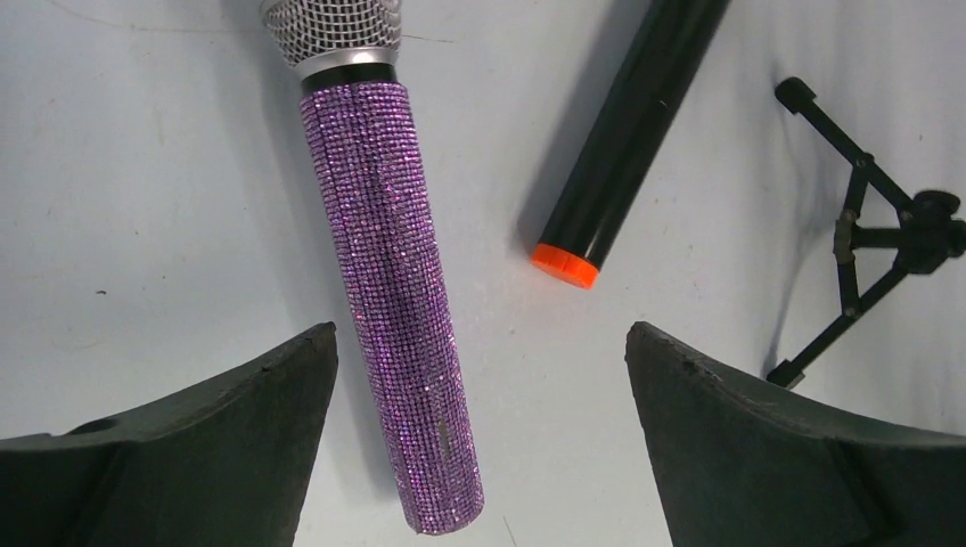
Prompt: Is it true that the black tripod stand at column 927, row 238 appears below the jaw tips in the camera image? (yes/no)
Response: no

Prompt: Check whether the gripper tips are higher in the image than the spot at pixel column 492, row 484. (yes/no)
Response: yes

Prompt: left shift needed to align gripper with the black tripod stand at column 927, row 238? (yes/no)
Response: no

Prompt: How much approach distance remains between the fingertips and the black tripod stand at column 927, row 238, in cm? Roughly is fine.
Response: 11 cm

